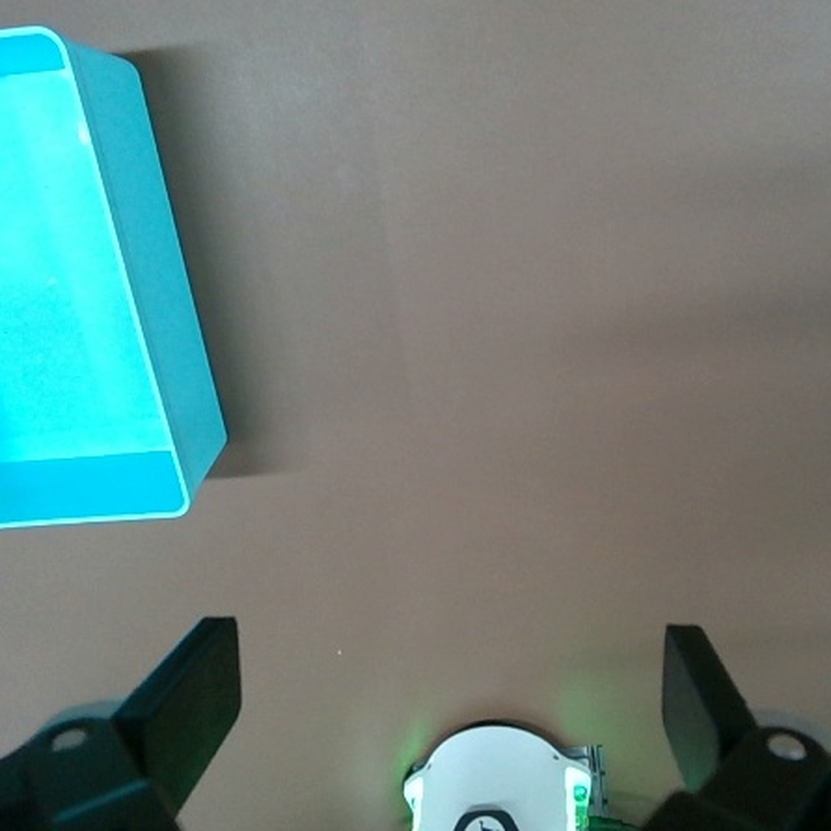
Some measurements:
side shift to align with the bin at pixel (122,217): 23.4 cm left.
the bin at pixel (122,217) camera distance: 46.5 cm.
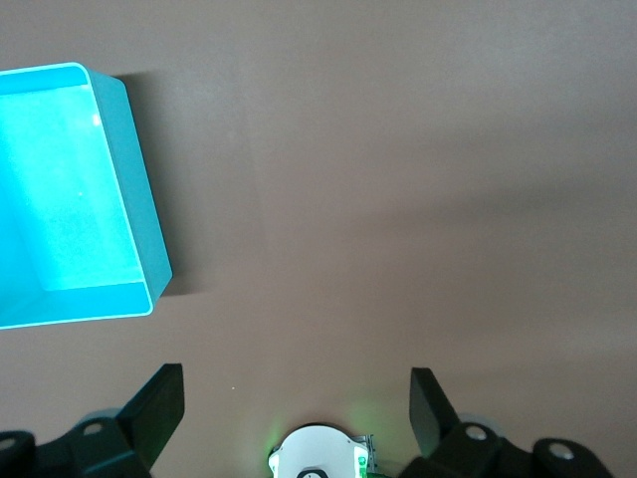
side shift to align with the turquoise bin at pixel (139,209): 24.0 cm left.
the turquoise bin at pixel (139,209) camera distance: 52.8 cm.
